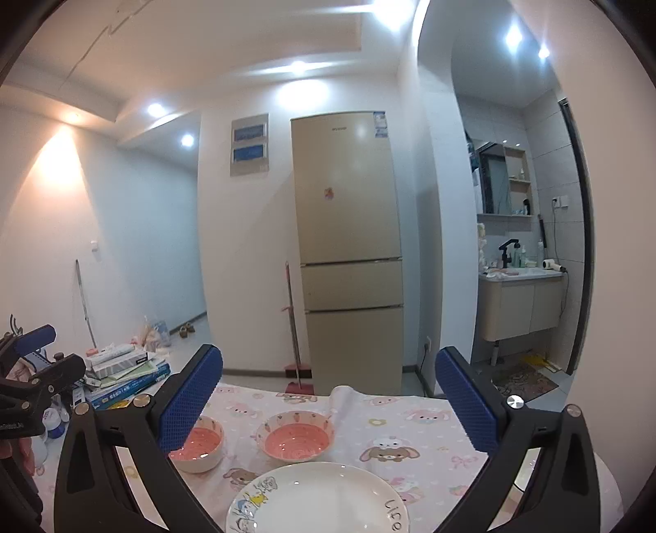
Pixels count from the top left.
Query: What's the z-distance of the spot at 392,138 from the camera?
a: 1.61 meters
b: 0.83 meters
Result: a
Query: So how far away from us is the spot at 365,376 in this picture?
a: 1.32 meters
b: 2.69 meters
Result: a
Query: distance from the spot at 284,217 to the spot at 365,376?
a: 1.18 meters
b: 0.48 meters
c: 0.76 meters
Result: a
